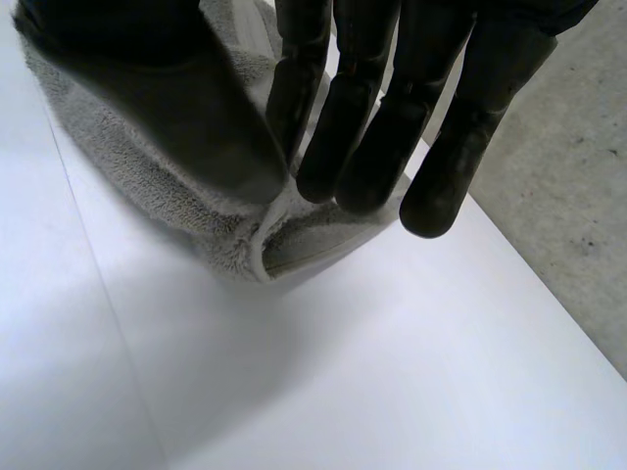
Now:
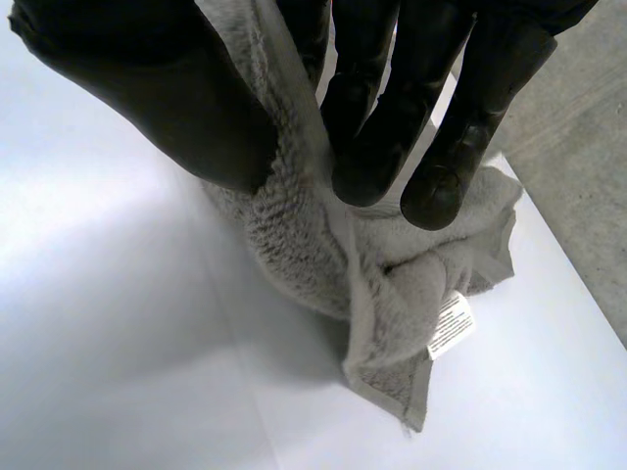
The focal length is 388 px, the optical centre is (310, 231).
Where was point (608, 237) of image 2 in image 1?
[555, 231]
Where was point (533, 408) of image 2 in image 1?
[506, 410]
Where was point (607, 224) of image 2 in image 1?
[552, 218]
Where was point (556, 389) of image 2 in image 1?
[529, 387]
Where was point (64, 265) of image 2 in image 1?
out of view
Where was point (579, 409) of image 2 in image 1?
[555, 407]
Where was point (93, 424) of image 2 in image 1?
out of view
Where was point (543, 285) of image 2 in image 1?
[500, 284]
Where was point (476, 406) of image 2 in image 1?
[443, 413]
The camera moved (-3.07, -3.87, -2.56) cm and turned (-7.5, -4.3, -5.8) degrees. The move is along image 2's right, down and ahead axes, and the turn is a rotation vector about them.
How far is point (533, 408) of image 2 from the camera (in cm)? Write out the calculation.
In image 1: (506, 410)
Lens distortion: small
Corrected for the turn = (506, 410) rotated by (7.5, 4.3, 5.8) degrees = (516, 377)
Disparity in y = 377 - 408 = -31 px
Pixels from centre = 377 - 231 = 146 px
Depth = (focal length · move down - pixels from centre · move ahead) / disparity = (388 · (-3.87) - 146 · (-2.56)) / (-31) = (-1501.56 - (-373.76)) / (-31) = -1127.8 / (-31) = 36.4 cm
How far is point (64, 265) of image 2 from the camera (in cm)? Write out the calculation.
In image 1: out of view, so can't triangulate
Estimated depth ≈ 21.7 cm
